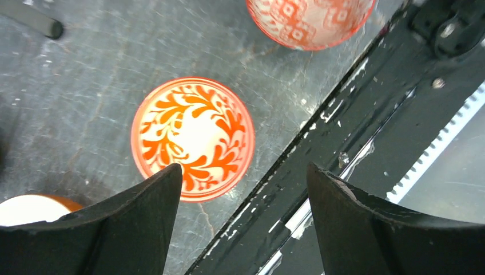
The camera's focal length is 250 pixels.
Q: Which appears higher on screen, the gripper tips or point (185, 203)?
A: the gripper tips
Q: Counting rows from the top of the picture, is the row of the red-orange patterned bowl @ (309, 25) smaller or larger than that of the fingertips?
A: smaller
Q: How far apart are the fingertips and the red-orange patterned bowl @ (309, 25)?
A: 139mm
